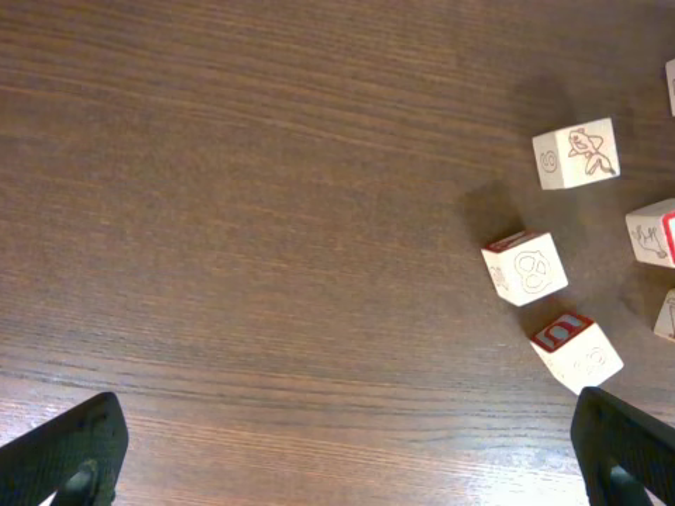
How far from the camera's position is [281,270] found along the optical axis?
26.5cm

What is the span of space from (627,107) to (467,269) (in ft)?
0.430

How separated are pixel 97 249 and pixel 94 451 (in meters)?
0.204

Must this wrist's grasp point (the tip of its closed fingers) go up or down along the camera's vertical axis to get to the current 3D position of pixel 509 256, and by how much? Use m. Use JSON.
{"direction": "up", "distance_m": 0.032}

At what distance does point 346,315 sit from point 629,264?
6.75 inches

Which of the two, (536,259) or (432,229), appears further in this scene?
(432,229)

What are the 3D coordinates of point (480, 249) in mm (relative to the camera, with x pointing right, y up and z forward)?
(83, 2, 264)

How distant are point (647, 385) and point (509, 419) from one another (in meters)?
0.089

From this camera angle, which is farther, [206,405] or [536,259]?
[206,405]

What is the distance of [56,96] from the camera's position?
10.02 inches

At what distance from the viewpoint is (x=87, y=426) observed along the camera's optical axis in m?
0.083

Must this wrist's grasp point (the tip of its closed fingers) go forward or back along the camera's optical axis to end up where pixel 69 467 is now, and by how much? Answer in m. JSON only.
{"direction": "back", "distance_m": 0.017}

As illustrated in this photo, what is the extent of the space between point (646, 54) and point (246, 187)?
0.240 meters

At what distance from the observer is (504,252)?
23.3 cm

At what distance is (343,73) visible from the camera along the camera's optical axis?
0.254 metres

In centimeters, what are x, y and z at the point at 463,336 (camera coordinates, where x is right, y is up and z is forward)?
(7.5, -5.0, 26.9)

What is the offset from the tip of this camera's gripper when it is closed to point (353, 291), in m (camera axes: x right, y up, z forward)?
(0.007, 0.011, 0.171)

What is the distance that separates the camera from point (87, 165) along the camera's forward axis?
0.847 ft

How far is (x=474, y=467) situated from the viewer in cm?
27.8

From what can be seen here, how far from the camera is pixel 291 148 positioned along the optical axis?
258 mm

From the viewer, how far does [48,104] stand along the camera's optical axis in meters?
0.255

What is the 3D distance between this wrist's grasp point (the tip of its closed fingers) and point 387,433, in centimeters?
19.7

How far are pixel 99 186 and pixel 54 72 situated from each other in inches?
2.58

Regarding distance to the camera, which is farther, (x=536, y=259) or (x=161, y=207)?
(x=161, y=207)

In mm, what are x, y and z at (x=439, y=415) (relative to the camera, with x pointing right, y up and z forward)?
(62, -99, 274)
